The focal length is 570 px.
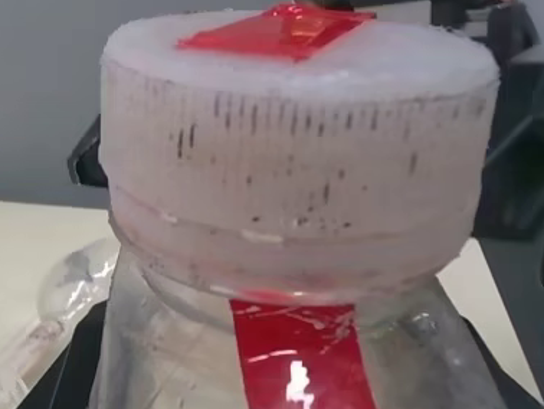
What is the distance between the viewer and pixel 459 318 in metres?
0.074

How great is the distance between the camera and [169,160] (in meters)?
0.057

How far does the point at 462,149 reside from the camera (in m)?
0.060

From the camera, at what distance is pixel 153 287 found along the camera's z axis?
64 mm

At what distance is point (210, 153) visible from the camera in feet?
0.184

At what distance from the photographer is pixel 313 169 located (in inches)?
2.21

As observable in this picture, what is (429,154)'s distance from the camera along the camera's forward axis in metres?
0.057

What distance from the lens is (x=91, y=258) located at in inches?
16.25

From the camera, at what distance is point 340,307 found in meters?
0.062
